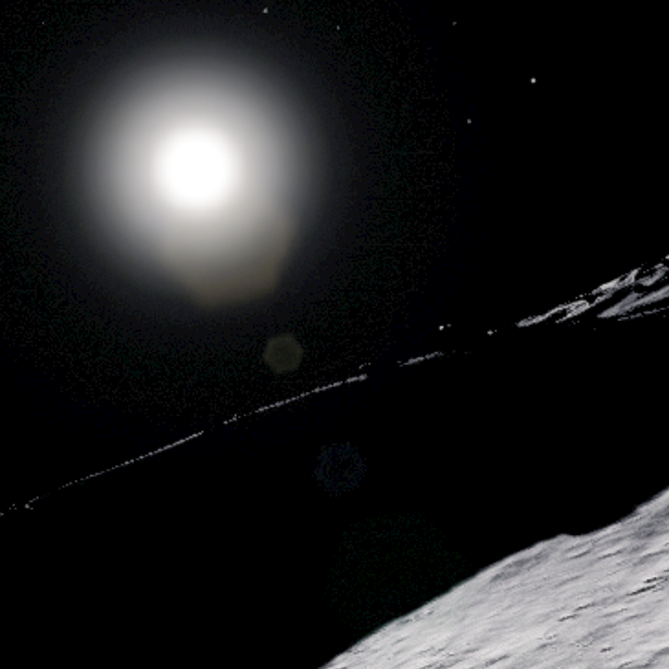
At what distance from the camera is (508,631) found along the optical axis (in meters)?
24.9

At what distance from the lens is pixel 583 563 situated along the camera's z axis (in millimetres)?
29739

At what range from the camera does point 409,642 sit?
2912 centimetres

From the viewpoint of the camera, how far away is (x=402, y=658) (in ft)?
89.8

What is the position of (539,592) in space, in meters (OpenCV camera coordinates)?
(10.08, 12.99, 28.11)

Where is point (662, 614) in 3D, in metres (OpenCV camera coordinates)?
(11.85, 10.34, 20.74)

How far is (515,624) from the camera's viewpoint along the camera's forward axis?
2539 centimetres

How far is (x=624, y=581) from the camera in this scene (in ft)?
83.0

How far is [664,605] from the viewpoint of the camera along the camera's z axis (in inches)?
844

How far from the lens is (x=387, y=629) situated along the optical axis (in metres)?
32.6

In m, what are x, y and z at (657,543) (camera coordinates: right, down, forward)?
(15.80, 10.54, 28.57)

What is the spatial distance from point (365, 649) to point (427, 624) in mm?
3912

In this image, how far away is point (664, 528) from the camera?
30.3m
